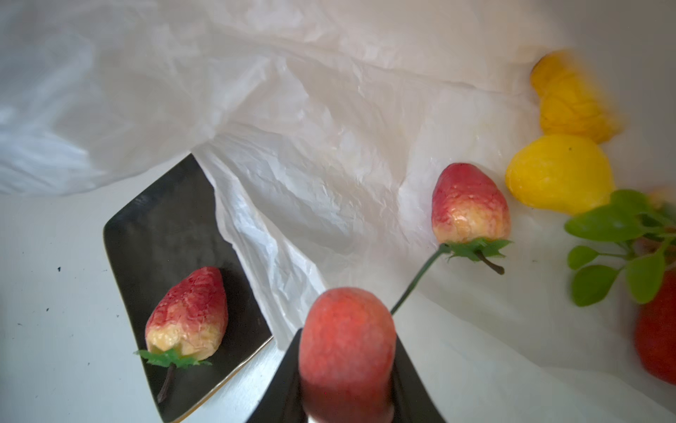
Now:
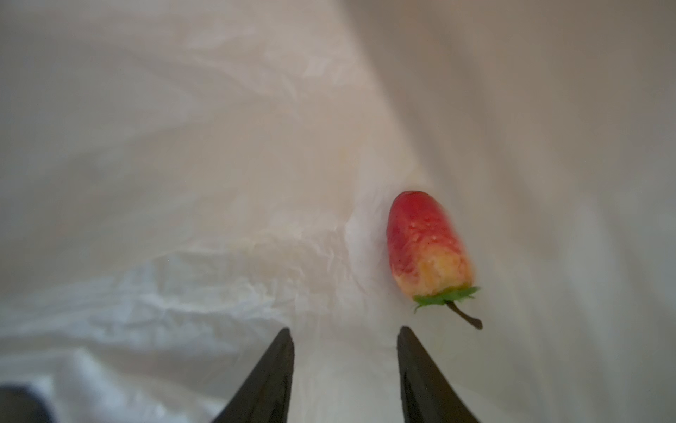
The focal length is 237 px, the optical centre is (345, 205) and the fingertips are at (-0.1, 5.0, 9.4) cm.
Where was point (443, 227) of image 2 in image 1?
[482, 190]
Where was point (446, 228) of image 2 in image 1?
[484, 191]
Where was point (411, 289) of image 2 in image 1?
[445, 236]
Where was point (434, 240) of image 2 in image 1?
[471, 198]
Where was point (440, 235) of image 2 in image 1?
[477, 195]
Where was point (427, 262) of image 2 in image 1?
[460, 213]
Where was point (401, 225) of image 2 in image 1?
[444, 186]
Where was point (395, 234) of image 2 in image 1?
[438, 193]
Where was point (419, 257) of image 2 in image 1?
[454, 209]
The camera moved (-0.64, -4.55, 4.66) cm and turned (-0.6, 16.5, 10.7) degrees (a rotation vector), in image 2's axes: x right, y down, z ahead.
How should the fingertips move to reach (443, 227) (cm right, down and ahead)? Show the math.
Match in image 1: (482, 190)
Lens distortion: small
Without the rotation = (482, 190) rotated by (0.6, -16.5, -10.7) degrees = (398, 173)
Parallax in y = 173 - 227 = -54 px
Pixels from centre = 173 - 205 = -32 px
Depth = (focal length * move down - pixels from centre * move ahead) / parallax = (237 * (-4.55) - (-32) * 4.66) / (-54) = (-1078.35 - (-149.12)) / (-54) = -929.23 / (-54) = 17.2 cm
Right of the camera = (x - centre x) * depth / focal length = (443 - 345) * 17.2 / 237 = 7.1 cm
Down from the camera = (y - centre y) * depth / focal length = (227 - 205) * 17.2 / 237 = 1.6 cm
From the fingertips = (right, down, depth) - fingertips = (7.1, 1.6, 17.2) - (-0.1, 5.0, 9.4) = (7.2, -3.4, 7.8) cm
Would the fingertips close on that exact spot? no
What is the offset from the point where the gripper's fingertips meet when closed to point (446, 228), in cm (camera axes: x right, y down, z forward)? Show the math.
Match in image 1: (484, 191)
Lens distortion: small
Without the rotation = (484, 191) rotated by (0.6, -16.5, -10.7) degrees = (400, 173)
Parallax in y = 173 - 228 = -55 px
Pixels from centre = 173 - 205 = -32 px
Depth = (focal length * move down - pixels from centre * move ahead) / parallax = (237 * (-4.55) - (-32) * 4.66) / (-55) = (-1078.35 - (-149.12)) / (-55) = -929.23 / (-55) = 16.9 cm
Right of the camera = (x - centre x) * depth / focal length = (446 - 345) * 16.9 / 237 = 7.2 cm
Down from the camera = (y - centre y) * depth / focal length = (228 - 205) * 16.9 / 237 = 1.6 cm
From the fingertips = (right, down, depth) - fingertips = (7.2, 1.6, 16.9) - (-0.1, 5.0, 9.4) = (7.3, -3.4, 7.5) cm
Would the fingertips close on that exact spot? no
